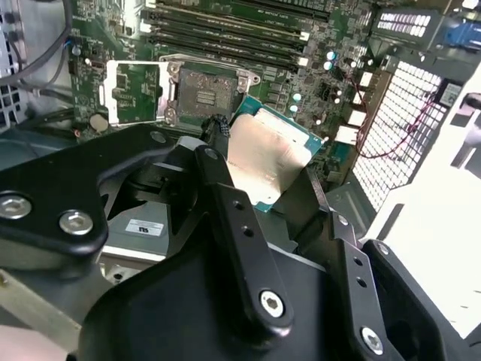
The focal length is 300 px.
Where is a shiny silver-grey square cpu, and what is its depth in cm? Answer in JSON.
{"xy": [264, 161], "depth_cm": 15.4}
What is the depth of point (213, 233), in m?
0.084
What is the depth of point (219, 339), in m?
0.059
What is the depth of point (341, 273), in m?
0.088
